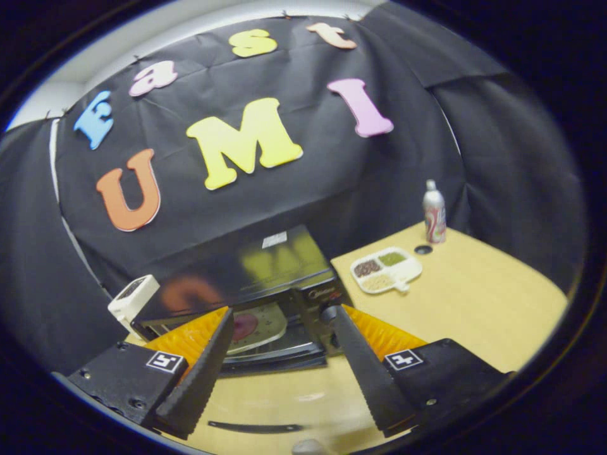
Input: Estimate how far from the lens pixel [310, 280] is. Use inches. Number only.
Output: 8.9
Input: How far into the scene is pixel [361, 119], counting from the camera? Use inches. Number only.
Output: 23.3
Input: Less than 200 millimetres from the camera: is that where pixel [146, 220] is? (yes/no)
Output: no
